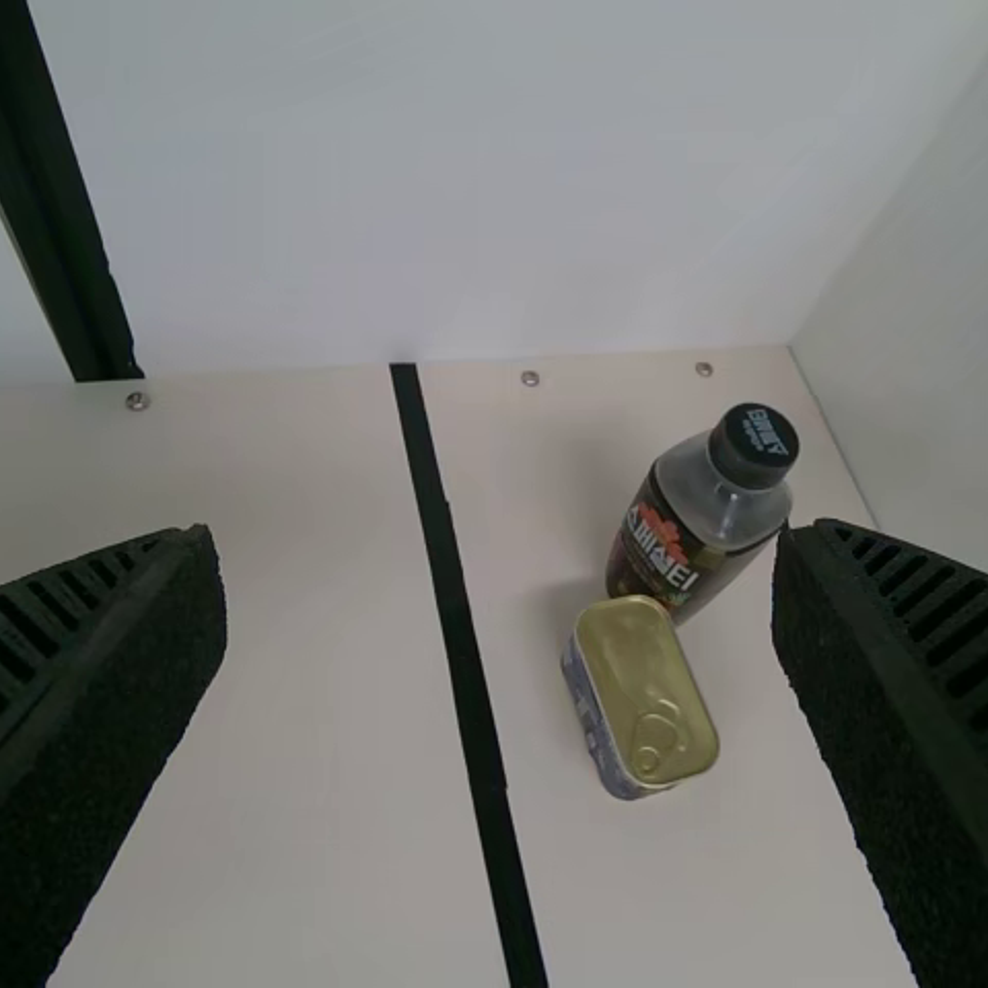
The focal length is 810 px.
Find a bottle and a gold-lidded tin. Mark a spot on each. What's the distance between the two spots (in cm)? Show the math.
Bottle: at (704, 521), depth ≈ 39.5 cm
Gold-lidded tin: at (643, 690), depth ≈ 42.2 cm
Offset across the image ≈ 9.3 cm
Depth offset = 42.2 − 39.5 = 2.7 cm
Straight-line distance = √(offset across the image² + depth offset²) = √(9.3² + 2.7²) = 9.7 cm
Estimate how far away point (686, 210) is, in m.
0.513
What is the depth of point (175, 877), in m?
0.370
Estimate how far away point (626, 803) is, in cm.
43.5
